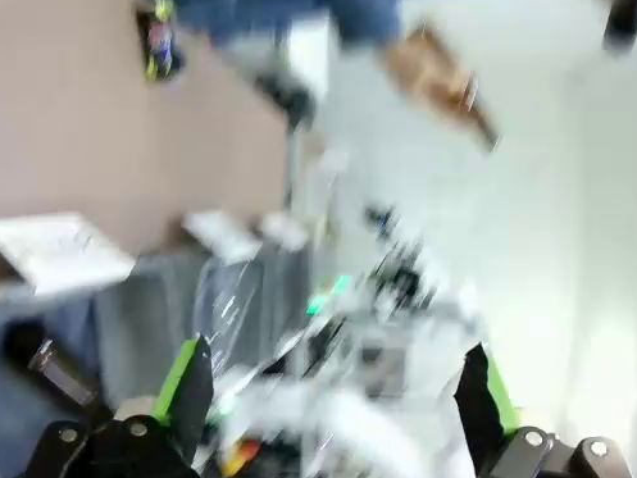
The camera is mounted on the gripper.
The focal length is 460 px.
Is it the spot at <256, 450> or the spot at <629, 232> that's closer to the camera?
the spot at <256, 450>
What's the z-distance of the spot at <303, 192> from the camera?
2.19 m
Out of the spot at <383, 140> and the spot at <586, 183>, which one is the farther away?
the spot at <383, 140>
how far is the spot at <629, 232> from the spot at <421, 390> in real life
1.97 m
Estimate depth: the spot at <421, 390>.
3.49 m
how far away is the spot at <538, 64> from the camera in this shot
3.33 m
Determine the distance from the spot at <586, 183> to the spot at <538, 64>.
1.04 m
